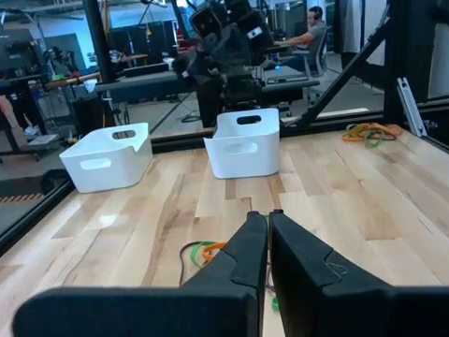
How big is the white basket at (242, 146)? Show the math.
Real size ~ 12.7 cm
Opposite edges: (205, 147), (278, 141)
Size in pixels = sqrt((278 - 205)**2 + (147 - 141)**2) = 73 px
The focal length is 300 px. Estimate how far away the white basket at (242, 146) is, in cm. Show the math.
Depth = focal length * real size / size in pixels = 300 * 12.7 / 73 = 52.2 cm
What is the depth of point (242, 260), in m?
0.069
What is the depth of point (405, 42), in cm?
66.1
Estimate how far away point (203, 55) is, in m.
0.523
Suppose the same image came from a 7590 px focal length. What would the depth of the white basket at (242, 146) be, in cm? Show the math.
Depth = focal length * real size / size in pixels = 7590 * 12.7 / 73 = 1320.5 cm
